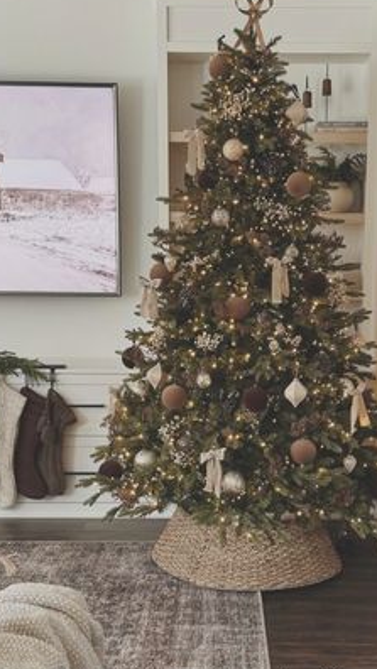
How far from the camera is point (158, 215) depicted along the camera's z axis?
168 inches

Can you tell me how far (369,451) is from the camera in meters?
3.34

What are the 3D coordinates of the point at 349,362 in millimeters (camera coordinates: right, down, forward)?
(614, 105, 3272)

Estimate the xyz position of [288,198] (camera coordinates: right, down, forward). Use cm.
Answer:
(38, -52, 323)

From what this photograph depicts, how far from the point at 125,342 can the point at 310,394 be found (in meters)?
1.40

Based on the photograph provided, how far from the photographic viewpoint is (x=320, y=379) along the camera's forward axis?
3203 millimetres

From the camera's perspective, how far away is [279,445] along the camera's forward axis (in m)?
3.22

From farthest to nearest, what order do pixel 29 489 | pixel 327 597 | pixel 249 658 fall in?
pixel 29 489 → pixel 327 597 → pixel 249 658

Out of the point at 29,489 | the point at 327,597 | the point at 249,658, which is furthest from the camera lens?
the point at 29,489

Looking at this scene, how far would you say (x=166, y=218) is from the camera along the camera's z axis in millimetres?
4058

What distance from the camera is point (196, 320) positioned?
3.24m

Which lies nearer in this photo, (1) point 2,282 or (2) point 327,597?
(2) point 327,597

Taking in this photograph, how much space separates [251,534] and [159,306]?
0.93 meters

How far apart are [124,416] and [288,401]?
661 millimetres

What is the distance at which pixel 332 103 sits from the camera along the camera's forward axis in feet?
14.0

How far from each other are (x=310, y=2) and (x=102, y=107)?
1.09 m

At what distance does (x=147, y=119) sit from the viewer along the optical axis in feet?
13.9

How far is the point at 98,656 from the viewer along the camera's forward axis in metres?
1.80

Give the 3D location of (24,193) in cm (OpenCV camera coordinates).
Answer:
(-81, -70, 413)

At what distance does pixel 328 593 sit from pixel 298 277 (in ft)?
3.98

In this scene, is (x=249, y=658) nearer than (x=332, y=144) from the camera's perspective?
Yes

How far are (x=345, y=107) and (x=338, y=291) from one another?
1366 mm

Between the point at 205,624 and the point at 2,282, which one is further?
the point at 2,282
